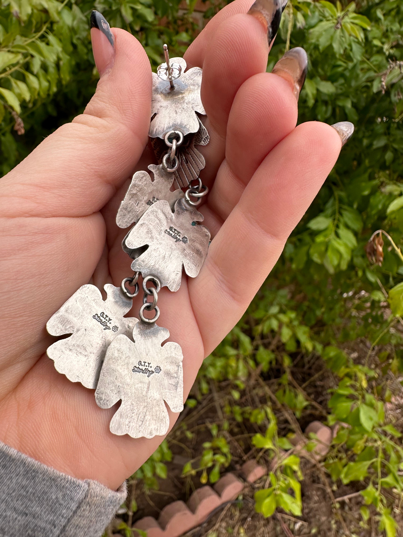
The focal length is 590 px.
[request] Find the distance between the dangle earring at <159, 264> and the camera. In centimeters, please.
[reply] 14.2
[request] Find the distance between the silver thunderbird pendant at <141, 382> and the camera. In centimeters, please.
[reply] 13.5
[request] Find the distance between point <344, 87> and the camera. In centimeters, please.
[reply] 17.3
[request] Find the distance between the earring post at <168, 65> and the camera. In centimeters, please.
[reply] 14.8
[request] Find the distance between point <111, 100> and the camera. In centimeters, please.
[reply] 13.6
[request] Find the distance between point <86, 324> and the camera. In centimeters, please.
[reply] 13.4
